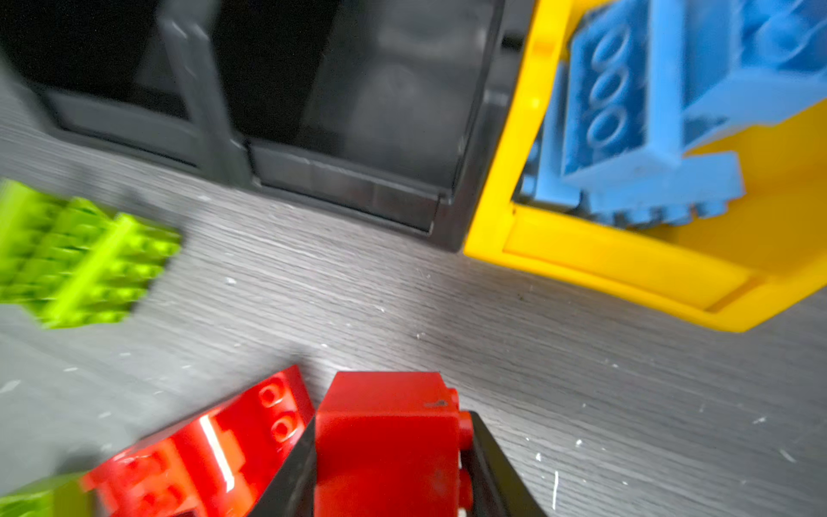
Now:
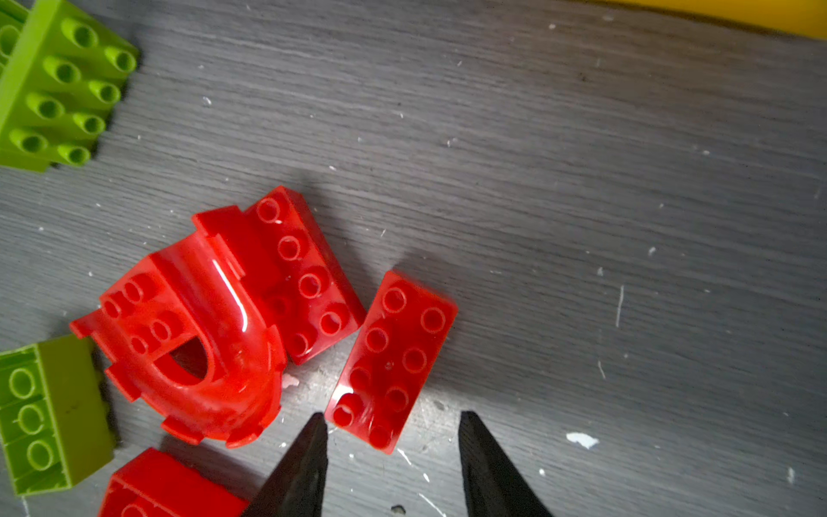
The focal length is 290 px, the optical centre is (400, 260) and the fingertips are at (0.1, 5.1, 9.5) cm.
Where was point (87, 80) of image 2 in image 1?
[138, 265]
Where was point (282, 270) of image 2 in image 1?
[274, 448]
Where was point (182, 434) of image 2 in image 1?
out of view
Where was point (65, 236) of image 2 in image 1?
[90, 378]
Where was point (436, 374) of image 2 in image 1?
out of view
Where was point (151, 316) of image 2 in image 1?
[157, 487]
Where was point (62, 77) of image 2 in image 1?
[121, 272]
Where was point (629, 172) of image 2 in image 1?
[558, 375]
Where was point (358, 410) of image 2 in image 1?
out of view
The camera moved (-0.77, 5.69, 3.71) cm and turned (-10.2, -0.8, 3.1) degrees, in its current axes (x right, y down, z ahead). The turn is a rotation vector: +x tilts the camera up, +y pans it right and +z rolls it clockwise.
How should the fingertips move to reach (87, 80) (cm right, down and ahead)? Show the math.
In image 1: (138, 265)
Lens distortion: small, but non-square pixels can throw off triangulation
Estimated depth ≈ 13.1 cm
Right of the camera ≈ -14.2 cm
Down from the camera ≈ -7.6 cm
Offset = (right, down, depth) − fingertips = (-14.2, -7.6, 13.1) − (0.1, 5.1, 9.5) = (-14.3, -12.7, 3.6) cm
Would the fingertips close on that exact spot? no
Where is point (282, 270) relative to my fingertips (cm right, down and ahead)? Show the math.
In image 1: (274, 448)
Lens distortion: small, but non-square pixels can throw off triangulation
Estimated depth ≈ 11.8 cm
Right of the camera = (x − centre x) × depth / focal length = (282 − 400) × 11.8 / 290 = -4.8 cm
Down from the camera = (y − centre y) × depth / focal length = (270 − 260) × 11.8 / 290 = 0.4 cm
Offset = (right, down, depth) − fingertips = (-4.8, 0.4, 11.8) − (0.1, 5.1, 9.5) = (-4.9, -4.7, 2.3) cm
Would the fingertips close on that exact spot? no
